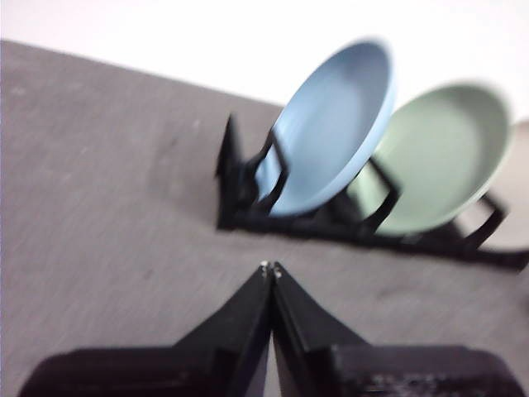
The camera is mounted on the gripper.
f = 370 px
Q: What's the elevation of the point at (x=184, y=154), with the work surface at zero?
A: 0.0 centimeters
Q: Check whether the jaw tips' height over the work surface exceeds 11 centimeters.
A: Yes
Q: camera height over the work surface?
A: 23.1 centimeters
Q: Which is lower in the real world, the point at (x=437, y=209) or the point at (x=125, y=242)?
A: The point at (x=125, y=242)
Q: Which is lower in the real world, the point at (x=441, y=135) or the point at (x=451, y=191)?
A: The point at (x=451, y=191)
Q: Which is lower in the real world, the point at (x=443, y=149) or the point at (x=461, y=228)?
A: The point at (x=461, y=228)
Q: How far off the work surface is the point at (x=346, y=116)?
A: 11.4 centimeters
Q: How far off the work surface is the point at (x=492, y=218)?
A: 4.8 centimeters
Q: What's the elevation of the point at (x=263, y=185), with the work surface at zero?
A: 1.7 centimeters
